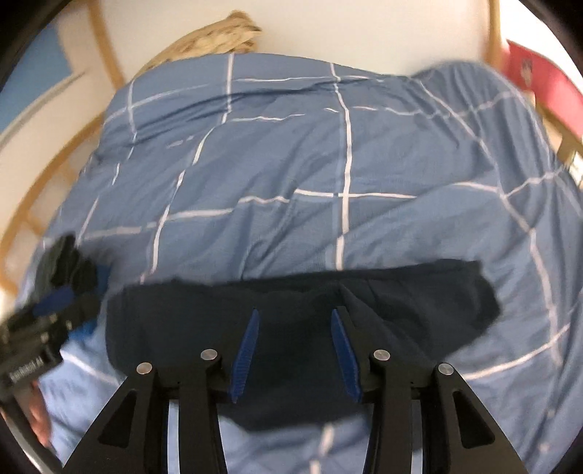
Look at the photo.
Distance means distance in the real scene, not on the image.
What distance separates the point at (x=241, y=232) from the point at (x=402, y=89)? Close to 67.7 centimetres.
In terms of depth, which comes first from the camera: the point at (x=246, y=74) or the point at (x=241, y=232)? Closer: the point at (x=241, y=232)
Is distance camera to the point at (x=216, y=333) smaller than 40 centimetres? Yep.
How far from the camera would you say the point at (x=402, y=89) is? 51.8 centimetres.
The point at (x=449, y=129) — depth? Roughly 37.6 centimetres.
